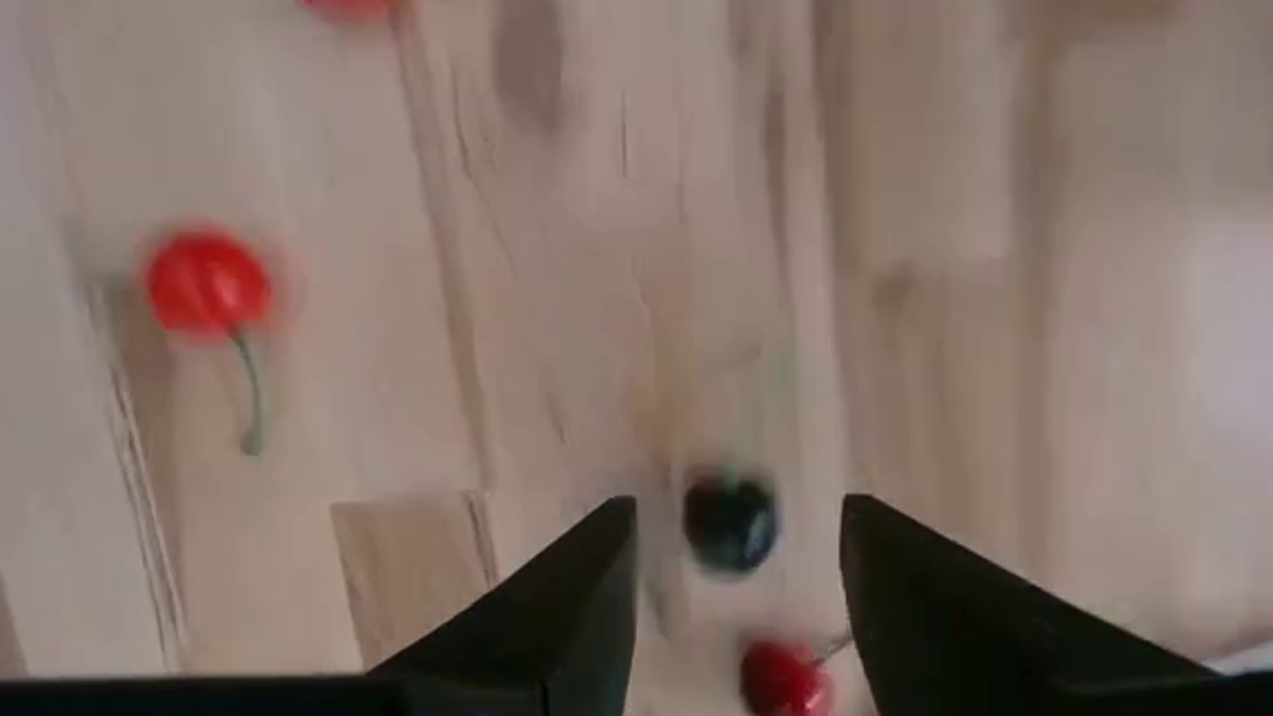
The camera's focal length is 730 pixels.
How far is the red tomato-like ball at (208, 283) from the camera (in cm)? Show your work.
Real span ≈ 2.2 cm
Endpoints: (208, 232), (208, 334)
Span in the image = 334 − 232 = 102 px
Depth = focal length × real span / span in the image = 730 × 2.2 / 102 = 15.7 cm
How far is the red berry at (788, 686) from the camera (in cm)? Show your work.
Real span ≈ 2.4 cm
Endpoints: (742, 663), (830, 707)
Span in the image = √((830 − 742)² + (707 − 663)²) = 98 px
Depth = focal length × real span / span in the image = 730 × 2.4 / 98 = 17.9 cm
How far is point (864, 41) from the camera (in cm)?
16.7
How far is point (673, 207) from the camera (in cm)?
17.3
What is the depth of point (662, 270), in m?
0.176
